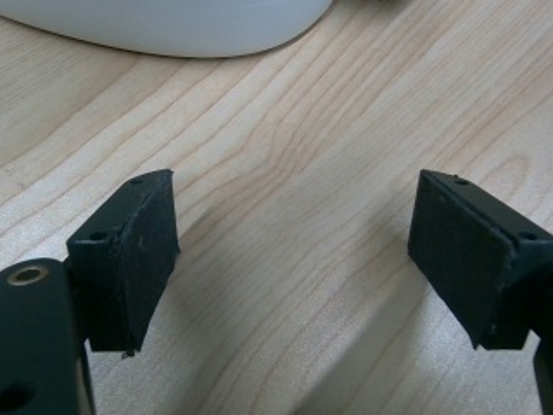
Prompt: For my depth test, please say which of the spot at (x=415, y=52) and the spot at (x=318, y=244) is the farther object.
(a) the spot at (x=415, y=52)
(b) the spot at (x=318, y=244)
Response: a

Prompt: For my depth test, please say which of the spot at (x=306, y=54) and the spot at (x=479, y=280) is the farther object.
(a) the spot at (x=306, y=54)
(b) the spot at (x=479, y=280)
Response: a

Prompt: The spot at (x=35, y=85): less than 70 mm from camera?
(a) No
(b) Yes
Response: a

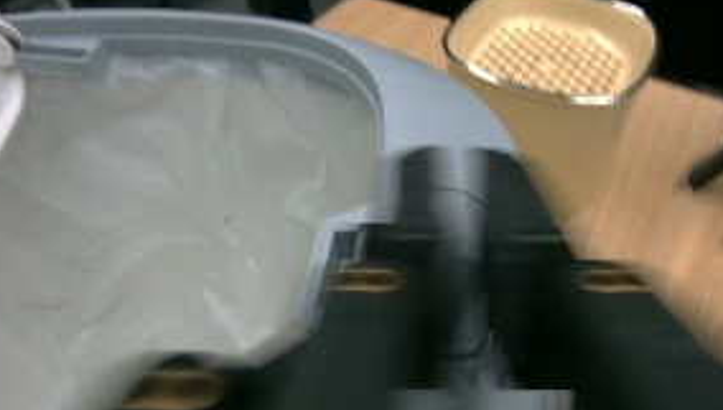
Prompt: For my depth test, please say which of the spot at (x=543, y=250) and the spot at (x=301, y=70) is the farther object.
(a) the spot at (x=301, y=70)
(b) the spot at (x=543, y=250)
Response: a

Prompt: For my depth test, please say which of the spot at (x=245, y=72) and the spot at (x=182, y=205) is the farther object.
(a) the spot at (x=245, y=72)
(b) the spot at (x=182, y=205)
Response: b

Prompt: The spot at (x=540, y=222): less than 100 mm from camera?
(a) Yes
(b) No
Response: a

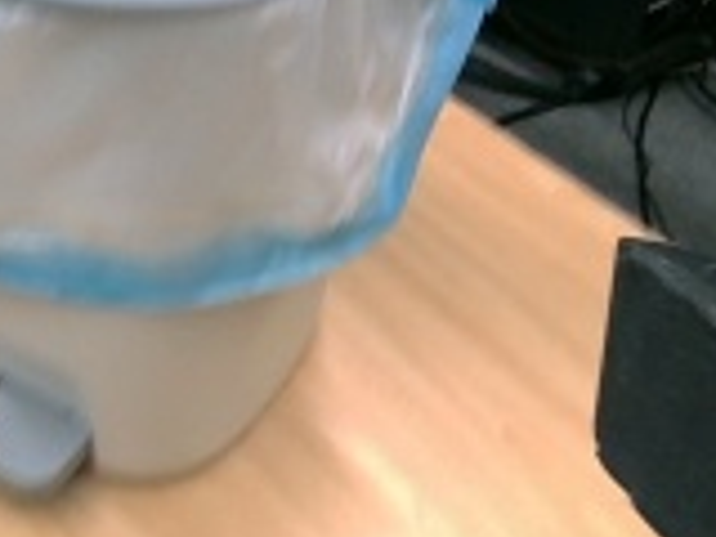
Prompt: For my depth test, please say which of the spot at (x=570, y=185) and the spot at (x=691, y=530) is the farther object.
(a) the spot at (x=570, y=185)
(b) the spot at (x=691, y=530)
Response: a

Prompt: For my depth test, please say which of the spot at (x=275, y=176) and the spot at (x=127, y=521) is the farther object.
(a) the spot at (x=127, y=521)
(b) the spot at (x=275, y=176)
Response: a

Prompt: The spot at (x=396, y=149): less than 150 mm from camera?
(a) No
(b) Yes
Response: a

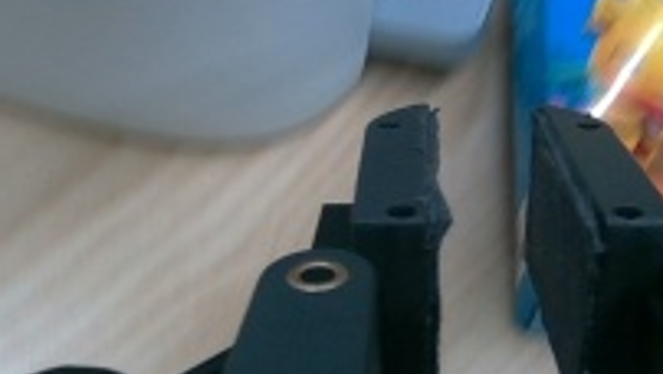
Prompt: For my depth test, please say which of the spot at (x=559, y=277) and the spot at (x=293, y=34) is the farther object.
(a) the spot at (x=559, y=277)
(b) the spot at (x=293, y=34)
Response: b

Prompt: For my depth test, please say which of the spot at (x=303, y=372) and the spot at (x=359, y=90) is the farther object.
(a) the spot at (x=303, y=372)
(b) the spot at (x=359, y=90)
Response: b

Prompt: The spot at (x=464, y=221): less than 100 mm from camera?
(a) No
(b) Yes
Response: a

